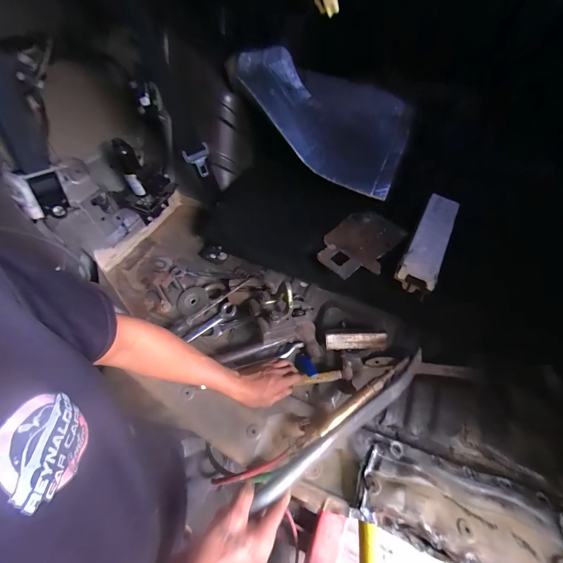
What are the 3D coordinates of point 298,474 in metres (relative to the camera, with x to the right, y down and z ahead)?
(0.025, 0.287, 0.396)

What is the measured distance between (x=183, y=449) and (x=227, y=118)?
861 mm

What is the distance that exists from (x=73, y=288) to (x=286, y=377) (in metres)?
0.405

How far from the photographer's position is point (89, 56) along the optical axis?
0.693 metres

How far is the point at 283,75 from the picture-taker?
3.329 ft

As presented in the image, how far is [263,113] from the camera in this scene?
71.9 centimetres

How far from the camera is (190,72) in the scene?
0.693m

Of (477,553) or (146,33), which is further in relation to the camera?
(146,33)

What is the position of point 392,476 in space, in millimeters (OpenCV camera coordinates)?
(209, 367, 503)

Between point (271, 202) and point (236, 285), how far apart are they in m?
0.410

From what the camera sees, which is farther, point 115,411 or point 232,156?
point 232,156

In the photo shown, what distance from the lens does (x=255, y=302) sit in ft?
2.175

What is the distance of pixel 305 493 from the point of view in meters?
0.499

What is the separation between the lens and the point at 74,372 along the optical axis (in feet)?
0.842

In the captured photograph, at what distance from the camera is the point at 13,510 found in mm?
180

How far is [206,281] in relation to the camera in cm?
75.6

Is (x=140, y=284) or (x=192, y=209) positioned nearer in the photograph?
(x=140, y=284)

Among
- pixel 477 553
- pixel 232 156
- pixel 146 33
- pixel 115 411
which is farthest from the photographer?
pixel 232 156

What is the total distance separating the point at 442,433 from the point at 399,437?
0.095 metres

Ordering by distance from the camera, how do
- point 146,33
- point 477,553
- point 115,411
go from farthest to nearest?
point 146,33
point 477,553
point 115,411

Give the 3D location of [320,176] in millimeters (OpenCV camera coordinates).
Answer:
(116, -313, 799)

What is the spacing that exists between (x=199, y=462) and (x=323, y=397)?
314 millimetres

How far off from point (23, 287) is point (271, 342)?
0.462 m
